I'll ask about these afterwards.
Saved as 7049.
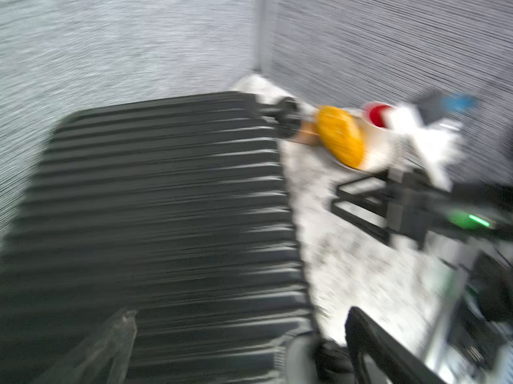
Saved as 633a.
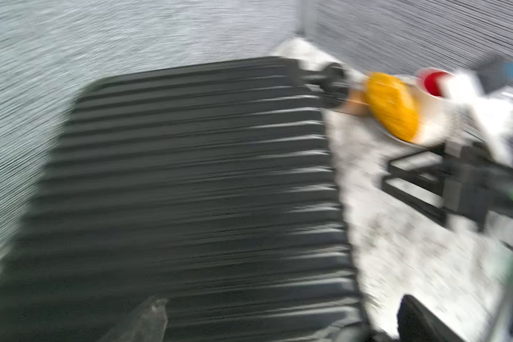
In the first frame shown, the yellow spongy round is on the right.
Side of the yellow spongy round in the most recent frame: right.
